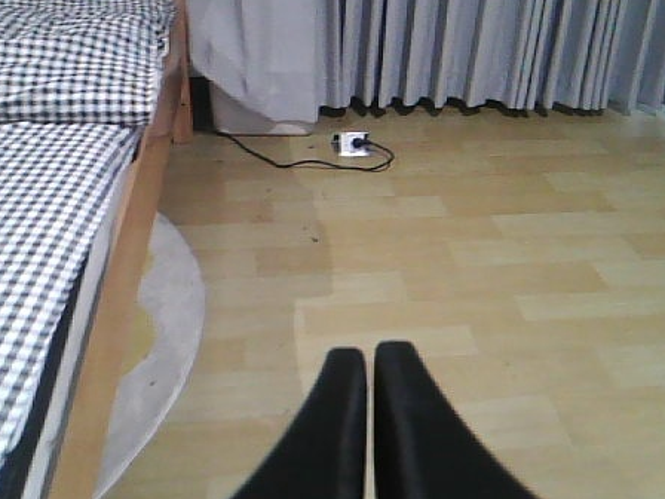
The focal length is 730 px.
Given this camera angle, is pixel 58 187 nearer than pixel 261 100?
Yes

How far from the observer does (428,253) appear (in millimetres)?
1879

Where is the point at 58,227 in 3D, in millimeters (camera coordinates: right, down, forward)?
(-362, -29, 999)

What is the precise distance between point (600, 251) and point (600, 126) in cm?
88.4

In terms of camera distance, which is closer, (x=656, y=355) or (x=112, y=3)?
(x=656, y=355)

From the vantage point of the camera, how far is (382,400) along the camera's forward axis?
0.339 ft

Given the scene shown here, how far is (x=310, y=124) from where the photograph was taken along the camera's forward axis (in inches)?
95.90

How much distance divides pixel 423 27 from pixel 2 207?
177.9cm

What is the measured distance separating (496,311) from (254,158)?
38.75 inches

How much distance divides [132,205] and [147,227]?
0.489 ft

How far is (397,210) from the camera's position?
2.065 metres

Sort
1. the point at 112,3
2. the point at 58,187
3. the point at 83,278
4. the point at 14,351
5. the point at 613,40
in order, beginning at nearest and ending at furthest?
the point at 14,351 → the point at 83,278 → the point at 58,187 → the point at 112,3 → the point at 613,40

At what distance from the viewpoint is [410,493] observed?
7.9 centimetres

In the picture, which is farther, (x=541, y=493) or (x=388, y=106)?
(x=388, y=106)

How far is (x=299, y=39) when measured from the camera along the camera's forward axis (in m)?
2.289

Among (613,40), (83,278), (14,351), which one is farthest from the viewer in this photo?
(613,40)

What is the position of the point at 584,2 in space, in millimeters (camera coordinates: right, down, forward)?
(868, -853, 2477)

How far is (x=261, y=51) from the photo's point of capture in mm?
2271

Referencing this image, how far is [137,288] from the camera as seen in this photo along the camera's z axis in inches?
51.26

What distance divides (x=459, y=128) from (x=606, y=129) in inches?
21.30

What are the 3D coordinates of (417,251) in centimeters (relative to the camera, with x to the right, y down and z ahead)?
(22.0, 0.6, 188.4)

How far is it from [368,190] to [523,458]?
102.0cm

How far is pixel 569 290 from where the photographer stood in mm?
1761
